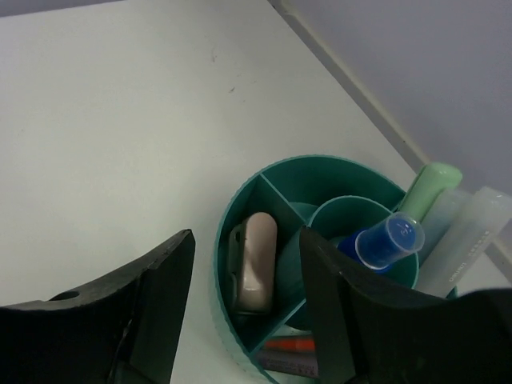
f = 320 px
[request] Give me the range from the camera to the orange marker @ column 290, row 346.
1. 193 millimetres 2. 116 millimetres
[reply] 1
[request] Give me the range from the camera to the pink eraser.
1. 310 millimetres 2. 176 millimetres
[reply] 2
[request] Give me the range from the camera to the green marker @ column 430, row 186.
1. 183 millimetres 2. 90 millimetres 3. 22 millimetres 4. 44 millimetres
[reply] 1
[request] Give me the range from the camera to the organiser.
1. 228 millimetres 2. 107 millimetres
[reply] 1
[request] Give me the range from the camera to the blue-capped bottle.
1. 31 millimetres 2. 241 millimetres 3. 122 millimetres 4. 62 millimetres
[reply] 3
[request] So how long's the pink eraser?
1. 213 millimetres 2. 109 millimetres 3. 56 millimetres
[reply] 3
